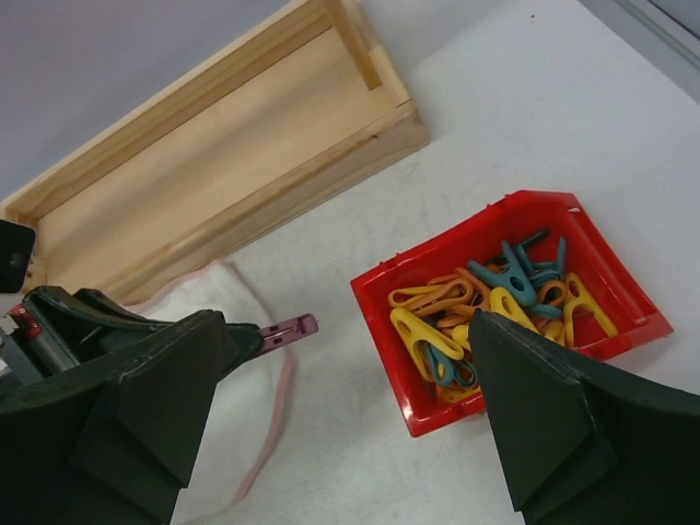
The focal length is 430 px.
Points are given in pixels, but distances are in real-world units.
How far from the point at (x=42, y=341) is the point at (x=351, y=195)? 29.5cm or so.
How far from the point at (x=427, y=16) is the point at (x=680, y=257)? 35.3cm or so.
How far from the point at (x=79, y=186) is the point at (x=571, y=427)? 68.8cm or so.
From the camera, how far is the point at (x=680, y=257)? The depth is 31.3cm.
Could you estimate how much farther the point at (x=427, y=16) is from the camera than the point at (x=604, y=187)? It's 12.9cm deeper.
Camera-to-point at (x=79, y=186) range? I'd estimate 60.6cm.
